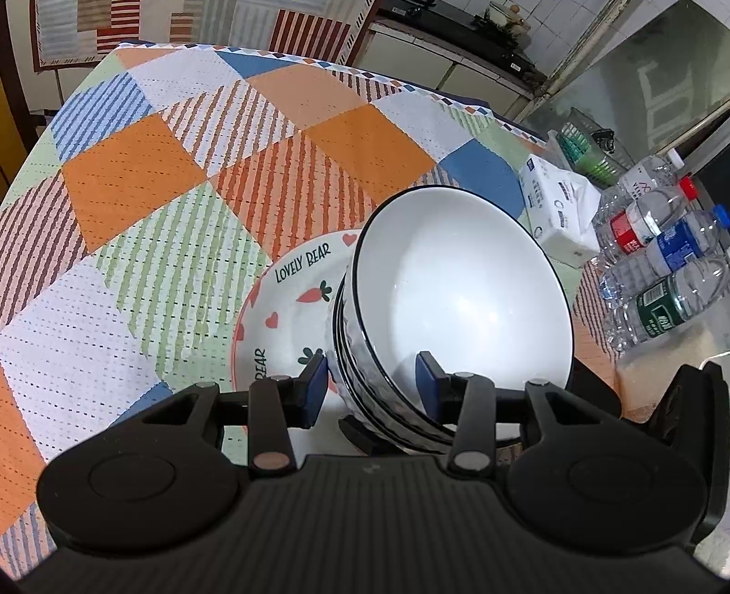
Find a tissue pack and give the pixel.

(558,210)

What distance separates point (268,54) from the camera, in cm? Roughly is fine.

38 centimetres.

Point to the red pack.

Red pack not visible.

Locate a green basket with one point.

(585,150)

